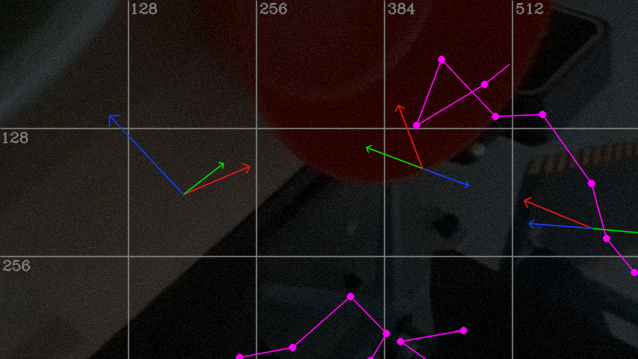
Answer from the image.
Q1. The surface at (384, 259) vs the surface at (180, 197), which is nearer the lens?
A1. The surface at (180, 197)

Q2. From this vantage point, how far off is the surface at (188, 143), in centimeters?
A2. Roughly 20.2 cm

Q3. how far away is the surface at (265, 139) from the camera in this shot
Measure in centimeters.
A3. Roughly 22.0 cm

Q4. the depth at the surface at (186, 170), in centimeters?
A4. Roughly 20.6 cm

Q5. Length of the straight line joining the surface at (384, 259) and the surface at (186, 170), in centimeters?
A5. Roughly 127.4 cm

